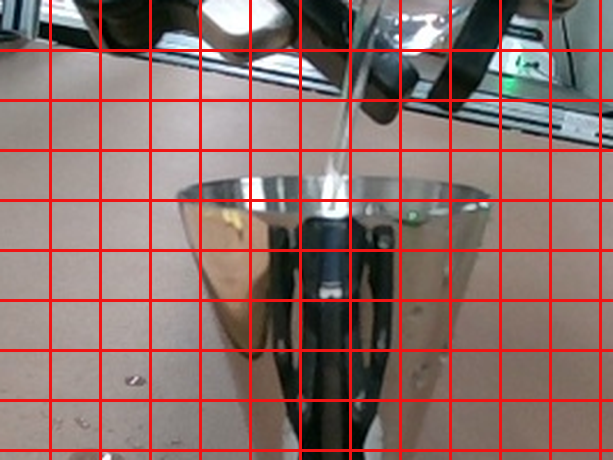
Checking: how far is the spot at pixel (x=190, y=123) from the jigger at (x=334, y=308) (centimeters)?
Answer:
about 83.4 cm
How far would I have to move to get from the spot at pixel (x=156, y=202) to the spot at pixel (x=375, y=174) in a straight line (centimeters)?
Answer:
about 28.3 cm
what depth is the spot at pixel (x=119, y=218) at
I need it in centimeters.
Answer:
about 57.1 cm
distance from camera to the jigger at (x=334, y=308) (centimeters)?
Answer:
about 11.5 cm
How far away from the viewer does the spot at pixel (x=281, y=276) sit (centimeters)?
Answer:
about 11.5 cm
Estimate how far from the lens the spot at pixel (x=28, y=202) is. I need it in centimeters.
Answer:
about 57.1 cm
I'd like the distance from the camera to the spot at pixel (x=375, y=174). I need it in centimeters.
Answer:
about 84.7 cm
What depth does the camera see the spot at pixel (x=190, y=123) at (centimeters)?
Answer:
about 93.2 cm
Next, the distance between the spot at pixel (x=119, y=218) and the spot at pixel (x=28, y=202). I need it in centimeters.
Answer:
about 5.6 cm
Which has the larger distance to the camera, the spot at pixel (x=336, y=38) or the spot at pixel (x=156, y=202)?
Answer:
the spot at pixel (x=156, y=202)
